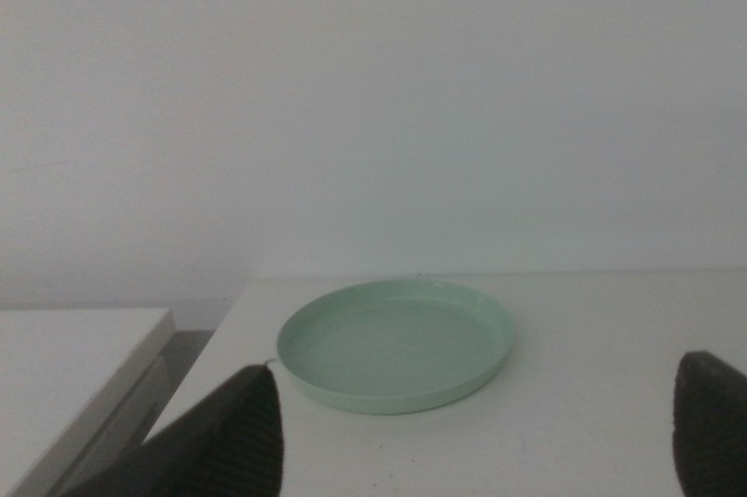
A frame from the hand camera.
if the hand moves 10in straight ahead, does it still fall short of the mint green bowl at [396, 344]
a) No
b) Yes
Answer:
b
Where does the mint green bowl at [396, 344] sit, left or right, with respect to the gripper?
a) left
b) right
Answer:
a
